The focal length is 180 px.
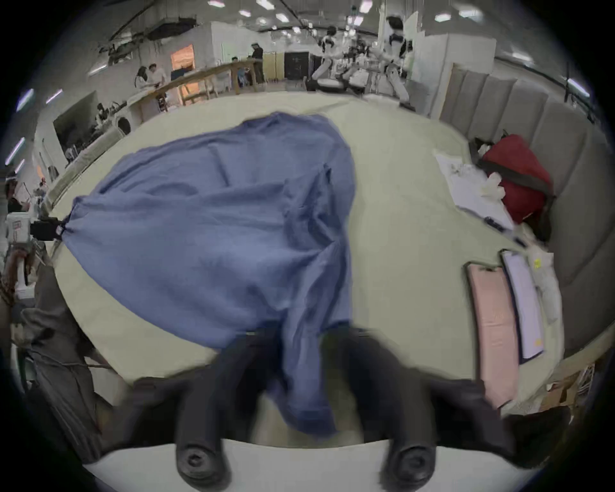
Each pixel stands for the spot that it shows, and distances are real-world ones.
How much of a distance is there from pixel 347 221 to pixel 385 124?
0.418 metres

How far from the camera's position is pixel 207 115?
48.6 centimetres

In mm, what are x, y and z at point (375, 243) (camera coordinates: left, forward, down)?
(-65, 167, -3)

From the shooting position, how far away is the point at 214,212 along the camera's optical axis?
0.156 meters

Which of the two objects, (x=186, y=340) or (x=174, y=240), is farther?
(x=174, y=240)

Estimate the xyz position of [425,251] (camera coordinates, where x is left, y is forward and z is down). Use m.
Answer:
(-0.122, 0.163, 0.005)

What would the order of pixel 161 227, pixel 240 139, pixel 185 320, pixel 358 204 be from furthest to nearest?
pixel 240 139, pixel 358 204, pixel 161 227, pixel 185 320

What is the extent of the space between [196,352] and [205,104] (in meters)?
1.160

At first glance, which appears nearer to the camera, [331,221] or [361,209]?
[331,221]

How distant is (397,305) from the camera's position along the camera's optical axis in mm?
132

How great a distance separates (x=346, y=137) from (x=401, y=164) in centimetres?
12.0

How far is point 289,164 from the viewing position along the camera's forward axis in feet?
0.645

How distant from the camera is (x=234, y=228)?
0.481ft

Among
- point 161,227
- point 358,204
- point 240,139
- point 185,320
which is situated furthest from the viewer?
point 240,139

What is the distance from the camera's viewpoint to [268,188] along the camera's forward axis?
0.170 metres

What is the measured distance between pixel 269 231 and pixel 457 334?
0.627 ft

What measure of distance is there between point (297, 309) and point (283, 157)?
0.178 m

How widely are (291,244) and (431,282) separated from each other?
134mm

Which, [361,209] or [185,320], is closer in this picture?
[185,320]

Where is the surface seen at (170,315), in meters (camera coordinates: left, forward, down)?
(0.112, 0.113, 0.056)

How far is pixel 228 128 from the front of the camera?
35.3cm

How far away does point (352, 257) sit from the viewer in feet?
0.505

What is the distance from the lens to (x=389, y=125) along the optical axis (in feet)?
1.280
